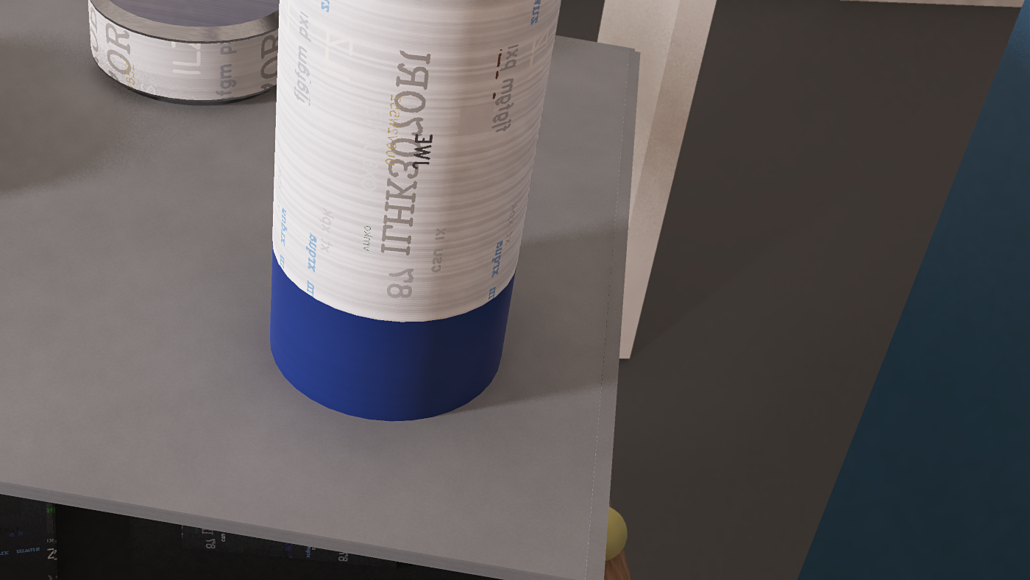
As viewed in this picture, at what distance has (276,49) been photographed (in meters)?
0.553

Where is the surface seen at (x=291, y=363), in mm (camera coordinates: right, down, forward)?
(-69, 23, 428)

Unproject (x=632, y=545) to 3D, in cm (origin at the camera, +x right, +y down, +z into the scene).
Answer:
(16.9, 36.8, 199.0)

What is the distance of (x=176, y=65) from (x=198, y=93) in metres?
0.014

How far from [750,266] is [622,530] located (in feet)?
5.399

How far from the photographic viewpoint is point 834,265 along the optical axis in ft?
8.565

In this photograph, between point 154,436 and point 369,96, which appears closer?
point 369,96

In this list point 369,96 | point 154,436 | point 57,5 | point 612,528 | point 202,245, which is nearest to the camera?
point 369,96

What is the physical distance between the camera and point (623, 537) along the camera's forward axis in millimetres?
980

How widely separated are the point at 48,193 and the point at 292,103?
15.9cm

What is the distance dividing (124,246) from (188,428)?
9.3cm

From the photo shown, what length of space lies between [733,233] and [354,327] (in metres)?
2.296

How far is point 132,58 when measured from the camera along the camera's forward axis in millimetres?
538

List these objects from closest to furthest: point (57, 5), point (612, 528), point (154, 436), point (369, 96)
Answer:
point (369, 96)
point (154, 436)
point (57, 5)
point (612, 528)

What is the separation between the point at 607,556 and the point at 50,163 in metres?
0.575

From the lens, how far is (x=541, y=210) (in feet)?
1.727

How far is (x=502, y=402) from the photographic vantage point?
17.30 inches

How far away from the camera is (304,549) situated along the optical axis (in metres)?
0.563

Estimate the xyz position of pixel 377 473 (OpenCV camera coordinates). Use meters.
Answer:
(-0.041, 0.054, 0.408)

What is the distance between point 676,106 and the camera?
2.009m

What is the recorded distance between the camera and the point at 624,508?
204.6cm

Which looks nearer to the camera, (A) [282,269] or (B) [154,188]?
(A) [282,269]

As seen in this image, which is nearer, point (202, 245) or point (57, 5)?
point (202, 245)
